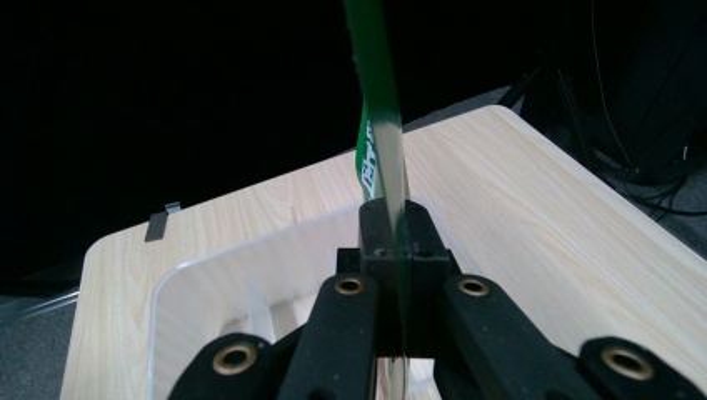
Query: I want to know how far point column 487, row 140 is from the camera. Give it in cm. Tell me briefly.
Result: The distance between the lens and point column 487, row 140 is 49.7 cm.
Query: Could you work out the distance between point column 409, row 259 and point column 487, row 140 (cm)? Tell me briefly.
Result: Measured point to point, point column 409, row 259 and point column 487, row 140 are 46.4 cm apart.
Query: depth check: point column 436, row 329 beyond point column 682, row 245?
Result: no
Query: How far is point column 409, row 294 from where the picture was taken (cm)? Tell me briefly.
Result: Point column 409, row 294 appears at a camera distance of 7.7 cm.
